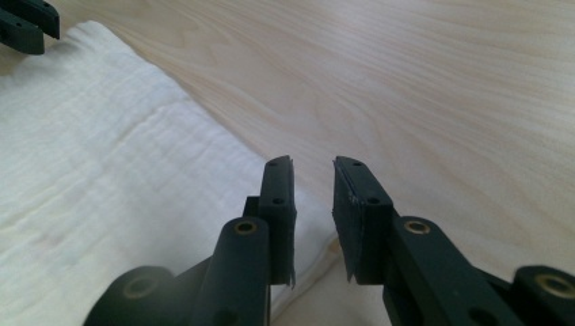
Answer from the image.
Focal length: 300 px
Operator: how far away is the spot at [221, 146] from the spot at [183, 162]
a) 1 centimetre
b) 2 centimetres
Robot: b
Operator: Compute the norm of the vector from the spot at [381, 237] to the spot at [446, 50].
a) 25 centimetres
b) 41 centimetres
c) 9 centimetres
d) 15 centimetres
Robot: d
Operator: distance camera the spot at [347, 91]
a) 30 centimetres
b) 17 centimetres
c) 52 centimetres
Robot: b
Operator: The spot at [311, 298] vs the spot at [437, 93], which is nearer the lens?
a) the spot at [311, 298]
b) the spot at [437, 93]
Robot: a
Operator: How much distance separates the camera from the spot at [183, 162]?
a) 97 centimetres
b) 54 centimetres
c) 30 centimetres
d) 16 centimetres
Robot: d
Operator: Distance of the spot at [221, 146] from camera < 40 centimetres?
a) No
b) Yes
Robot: b
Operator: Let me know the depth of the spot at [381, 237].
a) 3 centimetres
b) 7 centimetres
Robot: b
